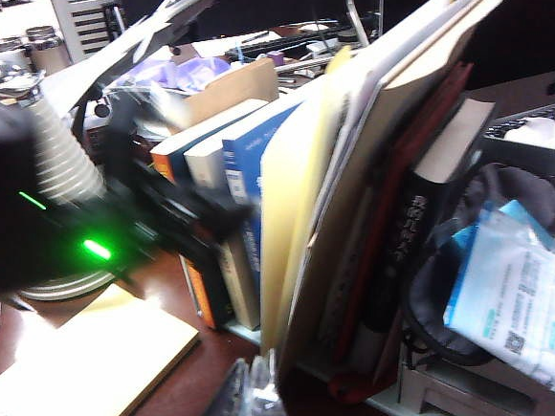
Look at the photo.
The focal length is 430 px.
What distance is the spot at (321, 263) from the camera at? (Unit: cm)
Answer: ~31.7 centimeters
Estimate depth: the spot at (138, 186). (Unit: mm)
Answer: ~288 millimeters
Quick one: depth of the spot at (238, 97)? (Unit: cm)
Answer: ~45.8 centimeters
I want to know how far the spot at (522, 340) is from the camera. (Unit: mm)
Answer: ~258 millimeters
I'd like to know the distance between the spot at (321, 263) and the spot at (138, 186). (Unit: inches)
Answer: ~5.5 inches
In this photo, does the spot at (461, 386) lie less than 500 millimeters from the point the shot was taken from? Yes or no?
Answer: yes
